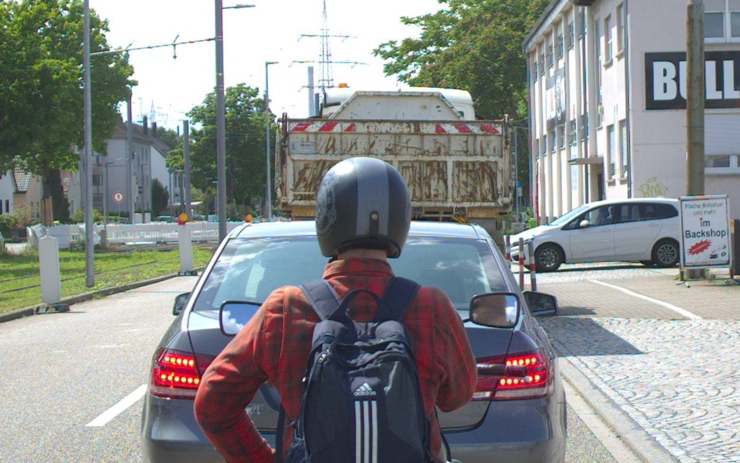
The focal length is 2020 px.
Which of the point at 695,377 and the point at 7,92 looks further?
the point at 7,92

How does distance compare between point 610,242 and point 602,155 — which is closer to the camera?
point 610,242

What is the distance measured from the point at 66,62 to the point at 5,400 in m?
59.3

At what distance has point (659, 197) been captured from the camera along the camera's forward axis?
152 ft

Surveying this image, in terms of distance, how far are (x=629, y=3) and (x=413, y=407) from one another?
50.4m

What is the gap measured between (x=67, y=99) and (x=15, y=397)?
59.4m

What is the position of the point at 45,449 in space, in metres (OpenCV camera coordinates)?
(-2.07, 1.38, 12.92)

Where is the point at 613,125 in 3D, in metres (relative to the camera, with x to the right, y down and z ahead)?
(7.18, -3.12, 59.19)

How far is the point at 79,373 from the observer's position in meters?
18.8

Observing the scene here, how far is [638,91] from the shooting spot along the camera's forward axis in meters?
51.9

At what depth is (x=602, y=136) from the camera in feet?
209

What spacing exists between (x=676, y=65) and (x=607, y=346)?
2880cm

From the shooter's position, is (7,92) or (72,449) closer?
(72,449)

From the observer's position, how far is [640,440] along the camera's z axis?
13.1 m

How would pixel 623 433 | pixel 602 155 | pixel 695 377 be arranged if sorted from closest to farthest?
pixel 623 433
pixel 695 377
pixel 602 155

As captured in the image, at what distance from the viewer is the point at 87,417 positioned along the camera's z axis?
1467 cm

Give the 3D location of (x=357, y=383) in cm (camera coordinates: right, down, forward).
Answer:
(-3, 35, 467)

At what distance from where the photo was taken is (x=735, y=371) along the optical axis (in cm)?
1766

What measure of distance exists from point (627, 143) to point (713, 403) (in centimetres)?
4105

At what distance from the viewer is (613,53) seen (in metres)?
59.0

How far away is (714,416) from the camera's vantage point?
46.8 ft

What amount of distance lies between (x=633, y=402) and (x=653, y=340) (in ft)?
21.9

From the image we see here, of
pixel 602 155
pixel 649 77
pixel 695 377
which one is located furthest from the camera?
pixel 602 155
